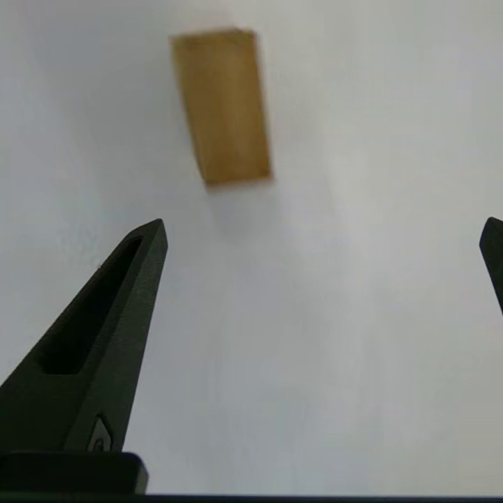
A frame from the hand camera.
width (the rectangular block seen at (222, 105)) (millimeters): 33
the rectangular block seen at (222, 105) span (millimeters): 63
